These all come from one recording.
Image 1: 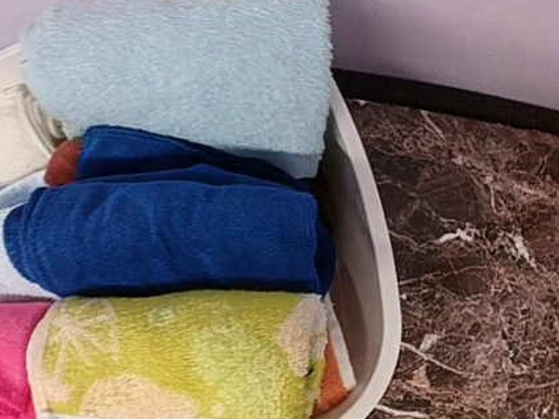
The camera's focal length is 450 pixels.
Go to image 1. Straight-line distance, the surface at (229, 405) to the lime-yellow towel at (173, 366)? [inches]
1 inch

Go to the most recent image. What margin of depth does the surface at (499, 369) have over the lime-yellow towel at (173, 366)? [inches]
4 inches

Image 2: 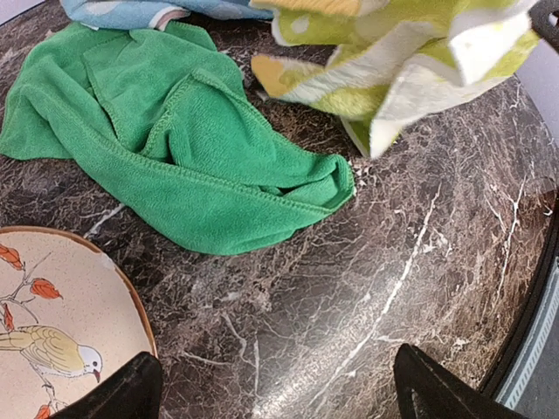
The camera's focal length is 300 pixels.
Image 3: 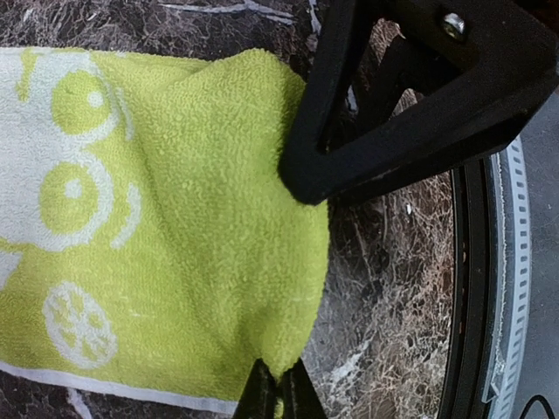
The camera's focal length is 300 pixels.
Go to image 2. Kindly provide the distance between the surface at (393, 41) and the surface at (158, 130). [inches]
6 inches

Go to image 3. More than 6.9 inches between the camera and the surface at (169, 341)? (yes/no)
no

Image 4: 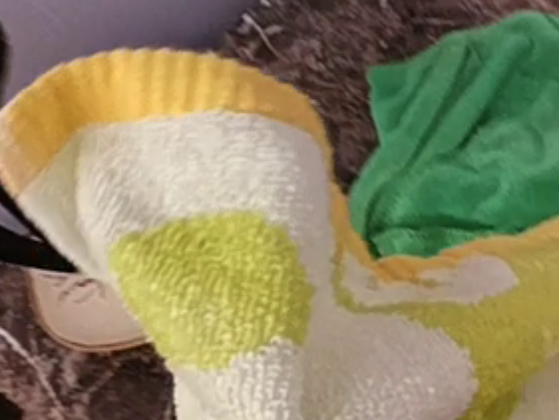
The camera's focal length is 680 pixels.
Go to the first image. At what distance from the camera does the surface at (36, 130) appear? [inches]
10 inches

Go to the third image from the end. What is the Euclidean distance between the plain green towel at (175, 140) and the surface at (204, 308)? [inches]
5 inches

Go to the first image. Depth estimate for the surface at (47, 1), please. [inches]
11 inches

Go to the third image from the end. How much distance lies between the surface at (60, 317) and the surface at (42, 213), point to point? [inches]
3 inches

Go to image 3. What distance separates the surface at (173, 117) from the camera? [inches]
3 inches

